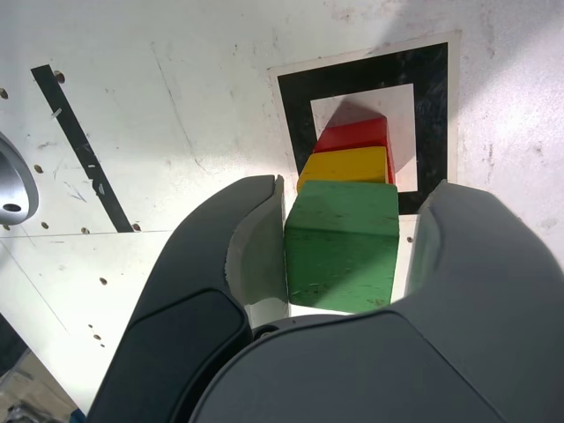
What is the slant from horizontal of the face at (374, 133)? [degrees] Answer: 88
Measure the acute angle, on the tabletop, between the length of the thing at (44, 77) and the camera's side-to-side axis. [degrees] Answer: 76
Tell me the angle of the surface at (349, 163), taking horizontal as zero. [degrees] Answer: 85
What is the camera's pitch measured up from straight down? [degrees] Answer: 34
